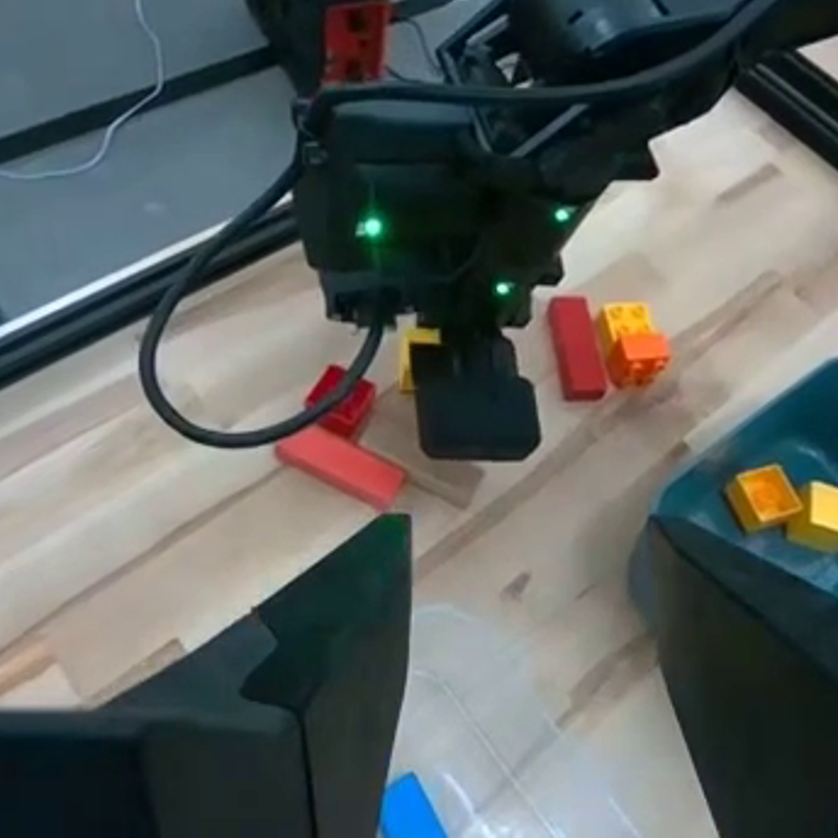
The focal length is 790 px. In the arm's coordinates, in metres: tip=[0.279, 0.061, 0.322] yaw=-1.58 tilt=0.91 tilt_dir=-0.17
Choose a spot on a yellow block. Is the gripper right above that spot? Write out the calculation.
Yellow block: pixel (824, 529)
Going straight down, the gripper lands at: (348, 790)
Offset right in the picture ≈ 0.271 m
Offset up in the picture ≈ 0.141 m
Picture right, in the arm's axes = (cos(yaw), sin(yaw)) = (cos(-1.58), sin(-1.58)) = (-0.009, -1.000)
Picture up, in the arm's axes = (-sin(yaw), cos(yaw)) = (1.000, -0.009)
Move = offset right · picture right + offset up · picture up = 0.271 · (-0.009, -1.000) + 0.141 · (1.000, -0.009) = (0.139, -0.272) m
Target = tip + move = (0.279, 0.061) + (0.139, -0.272) = (0.418, -0.211) m
Length of the move = √(0.139² + (-0.272)²) = 0.305 m
Lined up (within 0.02 m)? 0.305 ≥ 0.02, so no
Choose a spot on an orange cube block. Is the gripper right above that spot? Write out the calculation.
Orange cube block: pixel (639, 354)
Going straight down, the gripper lands at: (348, 790)
Offset right in the picture ≈ 0.167 m
Offset up in the picture ≈ 0.255 m
Picture right, in the arm's axes = (cos(yaw), sin(yaw)) = (cos(-1.58), sin(-1.58)) = (-0.009, -1.000)
Picture up, in the arm's axes = (-sin(yaw), cos(yaw)) = (1.000, -0.009)
Move = offset right · picture right + offset up · picture up = 0.167 · (-0.009, -1.000) + 0.255 · (1.000, -0.009) = (0.253, -0.169) m
Target = tip + move = (0.279, 0.061) + (0.253, -0.169) = (0.532, -0.108) m
Length of the move = √(0.253² + (-0.169)²) = 0.304 m
Lined up (within 0.02 m)? 0.304 ≥ 0.02, so no
